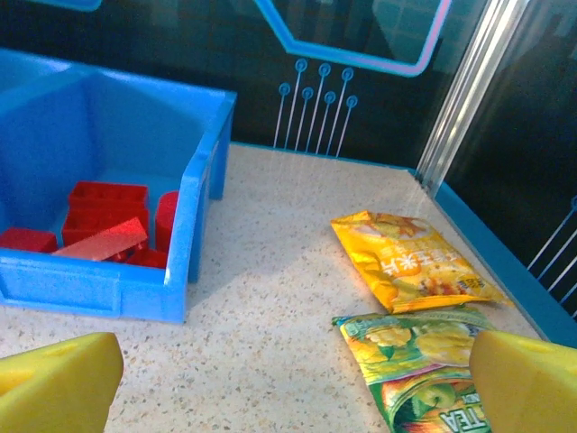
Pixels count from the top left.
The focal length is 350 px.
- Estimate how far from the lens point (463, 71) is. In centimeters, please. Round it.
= 54
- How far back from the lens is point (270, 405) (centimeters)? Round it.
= 22
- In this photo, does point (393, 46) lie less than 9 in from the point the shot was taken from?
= no
